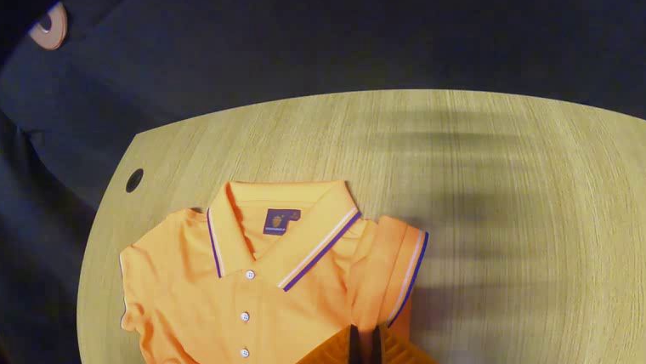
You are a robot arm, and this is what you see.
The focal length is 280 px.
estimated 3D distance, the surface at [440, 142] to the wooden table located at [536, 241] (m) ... 0.144
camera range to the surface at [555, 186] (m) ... 0.187
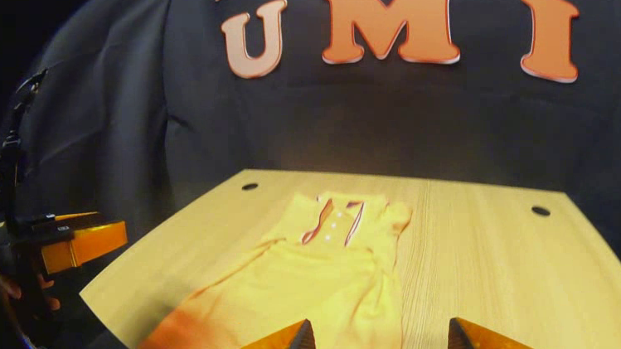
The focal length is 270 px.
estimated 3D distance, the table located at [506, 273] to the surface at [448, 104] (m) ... 0.472
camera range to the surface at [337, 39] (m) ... 0.620
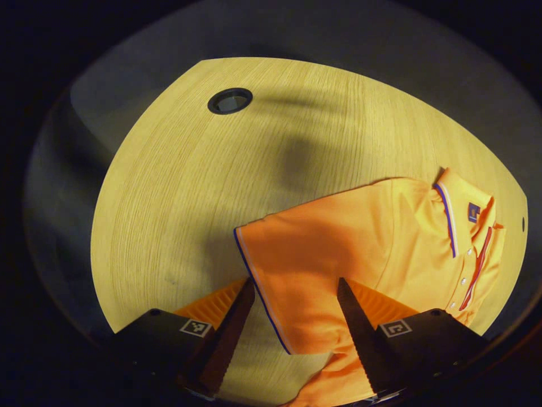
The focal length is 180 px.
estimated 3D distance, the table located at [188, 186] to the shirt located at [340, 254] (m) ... 0.164
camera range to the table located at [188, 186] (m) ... 0.170
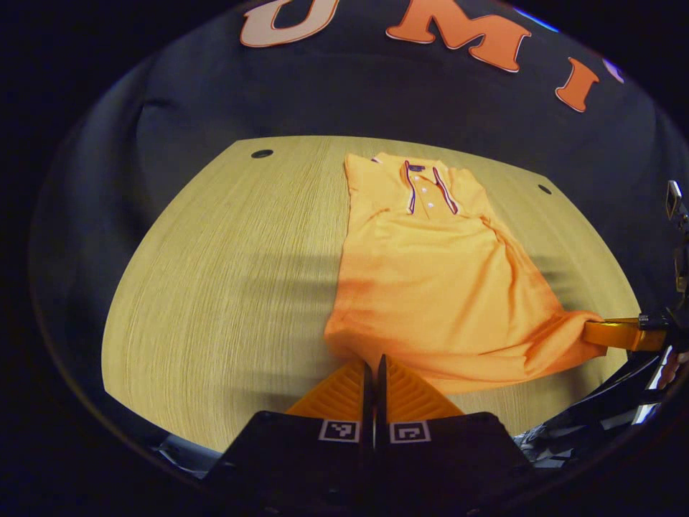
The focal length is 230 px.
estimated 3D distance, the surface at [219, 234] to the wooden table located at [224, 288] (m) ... 0.105
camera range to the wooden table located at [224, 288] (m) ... 0.241
